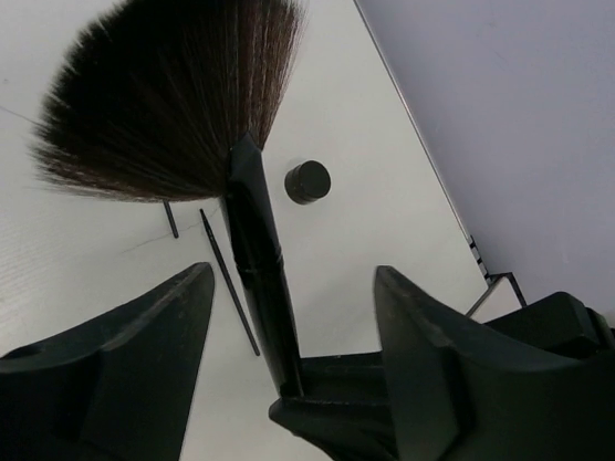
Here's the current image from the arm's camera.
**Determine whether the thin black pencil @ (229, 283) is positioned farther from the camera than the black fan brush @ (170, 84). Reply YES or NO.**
YES

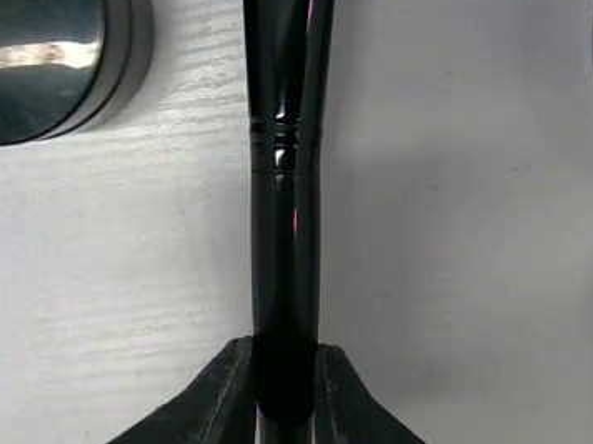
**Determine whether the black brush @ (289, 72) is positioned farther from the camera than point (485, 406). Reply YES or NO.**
NO

